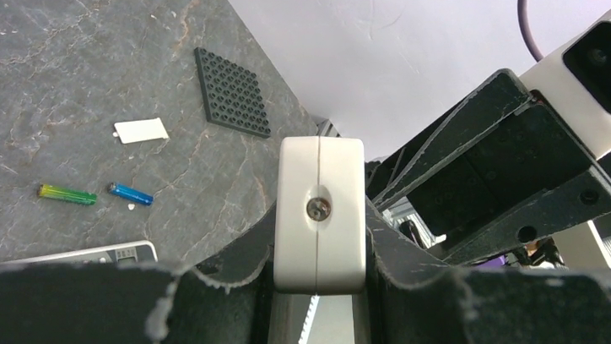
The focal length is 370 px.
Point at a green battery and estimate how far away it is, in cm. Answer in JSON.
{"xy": [52, 192], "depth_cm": 29.9}
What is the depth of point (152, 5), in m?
0.516
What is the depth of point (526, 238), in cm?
18.1
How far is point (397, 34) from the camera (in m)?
0.738
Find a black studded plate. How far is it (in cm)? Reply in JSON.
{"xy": [234, 106], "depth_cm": 56.3}
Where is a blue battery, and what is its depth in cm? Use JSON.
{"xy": [121, 191], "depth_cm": 35.0}
